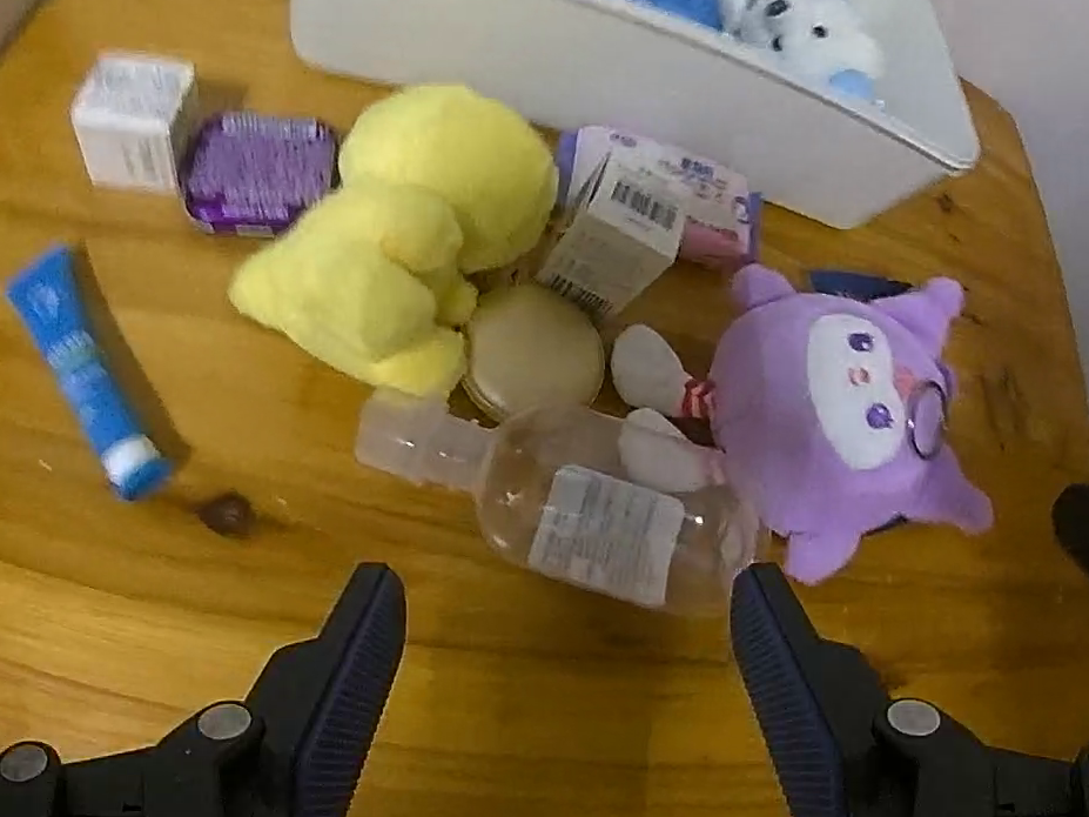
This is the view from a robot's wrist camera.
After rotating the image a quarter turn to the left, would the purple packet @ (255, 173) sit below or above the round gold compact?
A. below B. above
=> A.
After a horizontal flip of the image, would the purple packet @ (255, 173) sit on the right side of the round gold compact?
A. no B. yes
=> B.
